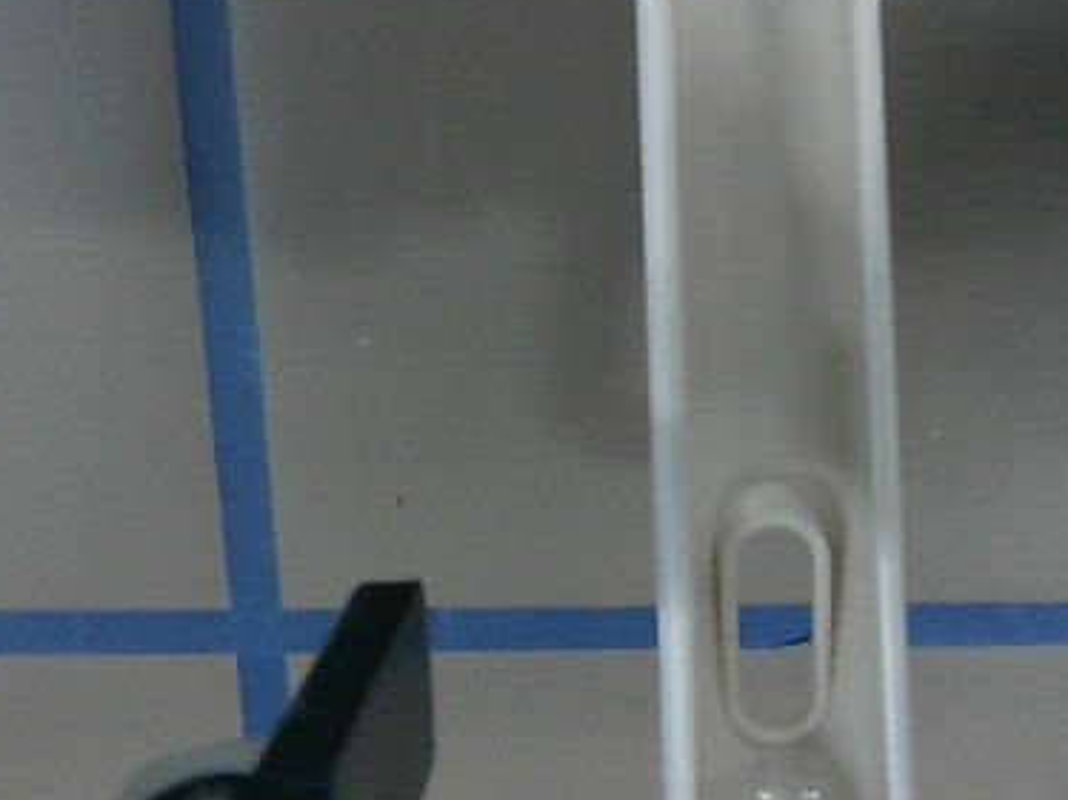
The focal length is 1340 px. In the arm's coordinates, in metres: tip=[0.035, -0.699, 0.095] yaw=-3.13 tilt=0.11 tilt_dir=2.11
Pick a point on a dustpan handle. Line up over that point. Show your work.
Dustpan handle: at (766, 310)
Where the gripper would land: (802, 546)
Error right in the picture: about -0.004 m
Error up in the picture: about 0.030 m
Picture right, in the arm's axes = (cos(yaw), sin(yaw)) = (cos(-3.13), sin(-3.13)) = (-1.000, -0.012)
Picture up, in the arm's axes = (-sin(yaw), cos(yaw)) = (0.012, -1.000)
Move = error right * picture right + error up * picture up = -0.004 * (-1.000, -0.012) + 0.030 * (0.012, -1.000) = (0.004, -0.030) m
Goal = tip + move = (0.035, -0.699) + (0.004, -0.030) = (0.039, -0.729) m
Length of the move = sqrt(0.004^2 + (-0.030)^2) = 0.030 m
Lined up before the move (within 0.02 m)? 0.030 >= 0.02, so no
